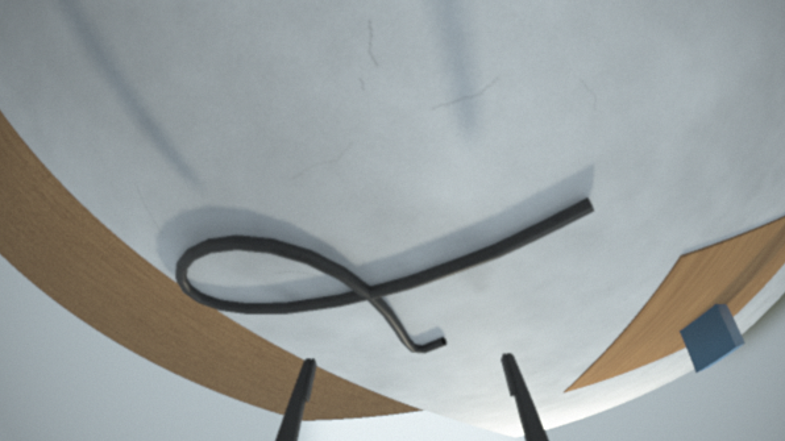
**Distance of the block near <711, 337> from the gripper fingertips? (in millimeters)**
about 308 mm

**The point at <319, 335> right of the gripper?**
no

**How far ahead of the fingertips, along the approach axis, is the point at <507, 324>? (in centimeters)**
about 4 cm

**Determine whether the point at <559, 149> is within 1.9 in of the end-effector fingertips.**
no

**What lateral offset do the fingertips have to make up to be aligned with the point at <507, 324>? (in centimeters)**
right: 5 cm

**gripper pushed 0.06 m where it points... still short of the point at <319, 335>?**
no

